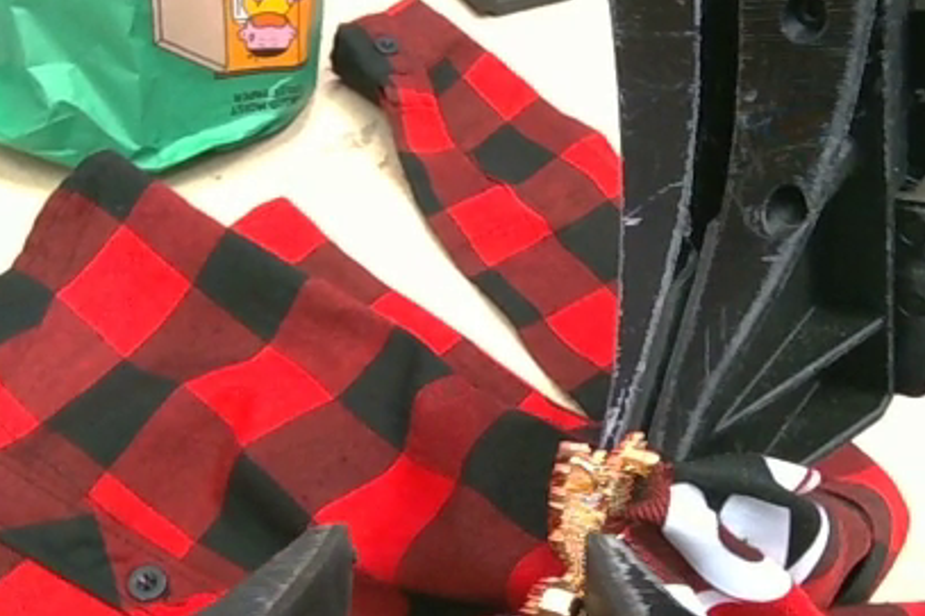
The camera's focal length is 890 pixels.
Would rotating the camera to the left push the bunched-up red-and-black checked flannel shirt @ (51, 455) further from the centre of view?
no
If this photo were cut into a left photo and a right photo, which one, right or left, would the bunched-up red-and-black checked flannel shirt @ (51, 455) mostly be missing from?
right
